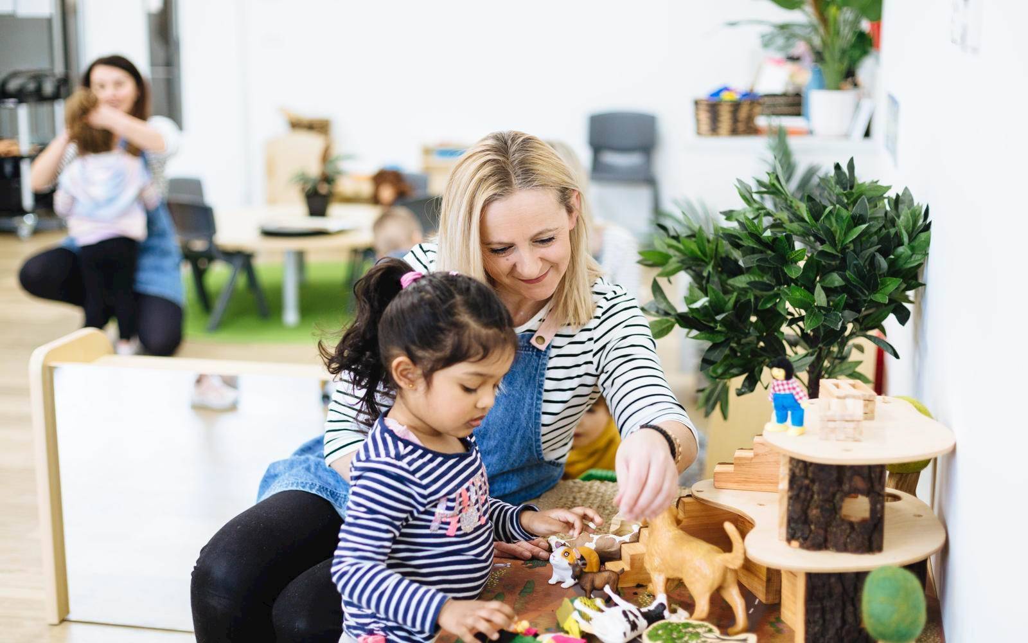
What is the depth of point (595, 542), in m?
1.565
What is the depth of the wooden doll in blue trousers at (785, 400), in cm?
131.9
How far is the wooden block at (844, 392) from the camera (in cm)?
136.9
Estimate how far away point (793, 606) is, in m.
1.324
